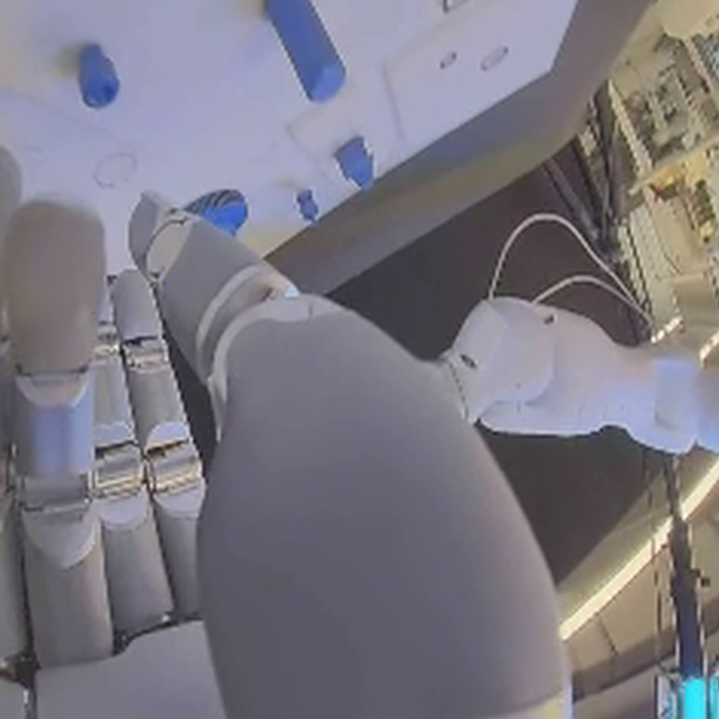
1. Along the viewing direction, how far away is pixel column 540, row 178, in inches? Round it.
Somewhere near 31 in.
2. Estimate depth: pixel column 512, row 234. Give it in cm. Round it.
About 79 cm from the camera.
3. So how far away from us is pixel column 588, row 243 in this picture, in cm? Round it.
Estimated at 77 cm.
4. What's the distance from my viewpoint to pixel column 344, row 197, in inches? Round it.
About 16 in.
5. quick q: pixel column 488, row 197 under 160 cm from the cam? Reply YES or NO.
YES.
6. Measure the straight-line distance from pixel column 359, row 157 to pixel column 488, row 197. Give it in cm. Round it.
Looks like 59 cm.
